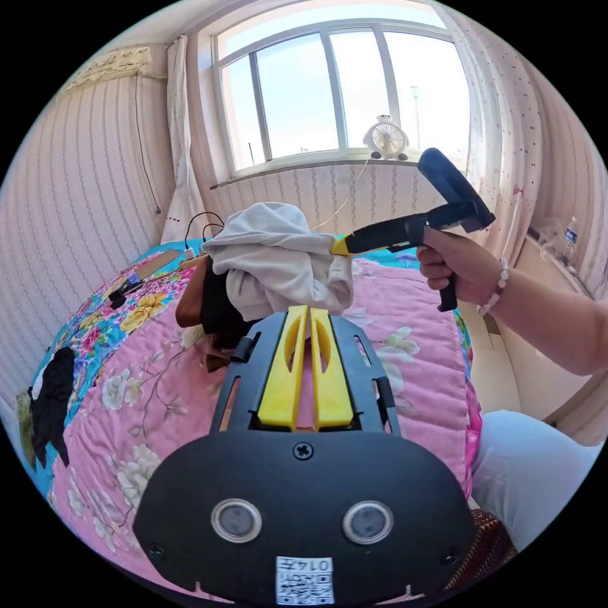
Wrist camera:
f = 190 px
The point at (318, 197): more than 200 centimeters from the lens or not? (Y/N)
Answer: N.
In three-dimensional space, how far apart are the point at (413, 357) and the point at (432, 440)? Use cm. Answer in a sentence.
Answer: That's roughly 16.3 centimeters.
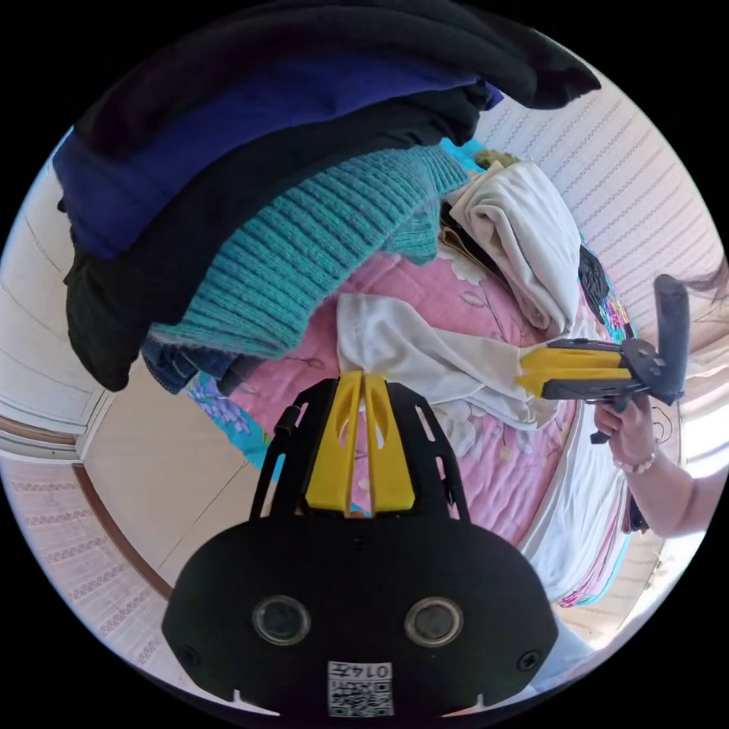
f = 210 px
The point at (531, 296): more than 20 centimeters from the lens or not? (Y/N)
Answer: Y.
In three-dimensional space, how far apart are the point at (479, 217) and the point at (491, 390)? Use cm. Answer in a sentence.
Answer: That's roughly 23.5 centimeters.
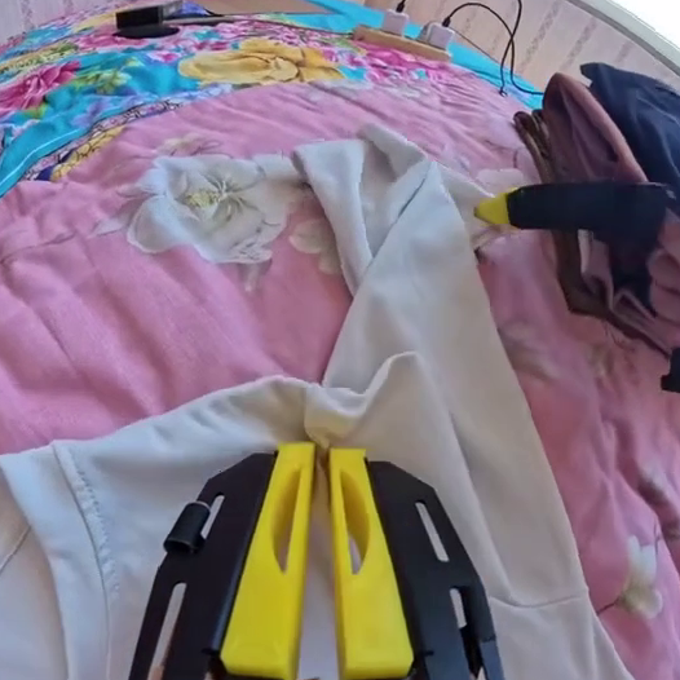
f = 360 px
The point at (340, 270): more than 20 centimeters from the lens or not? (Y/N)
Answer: Y.
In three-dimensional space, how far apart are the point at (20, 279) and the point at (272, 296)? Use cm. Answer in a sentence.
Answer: That's roughly 17.6 centimeters.
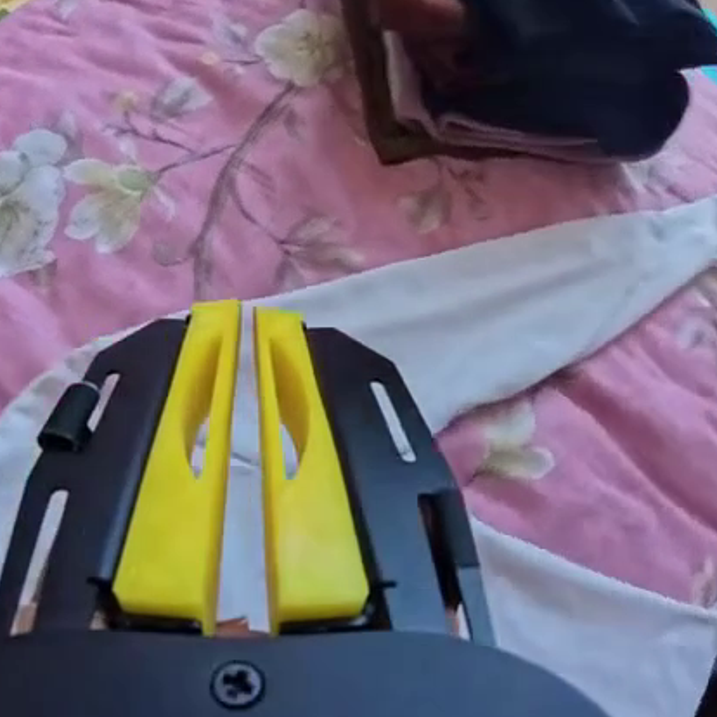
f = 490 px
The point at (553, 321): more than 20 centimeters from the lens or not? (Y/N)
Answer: Y.
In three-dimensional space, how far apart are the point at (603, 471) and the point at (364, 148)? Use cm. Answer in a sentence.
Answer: That's roughly 31.9 centimeters.
